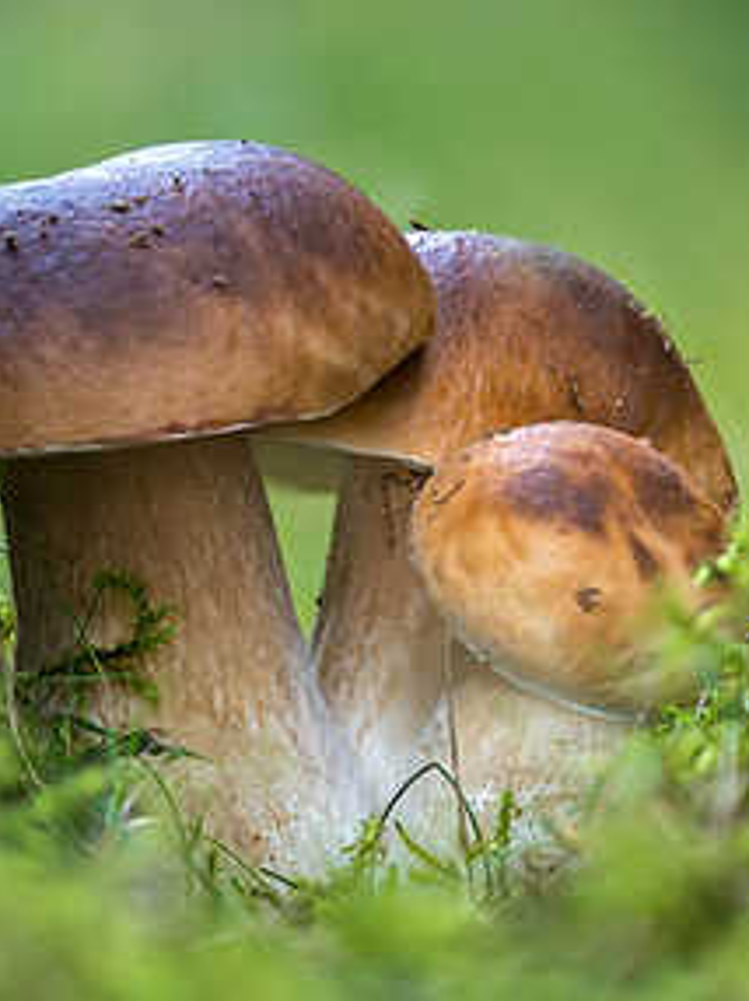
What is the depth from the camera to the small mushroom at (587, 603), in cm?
97.3
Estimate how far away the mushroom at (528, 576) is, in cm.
101.4
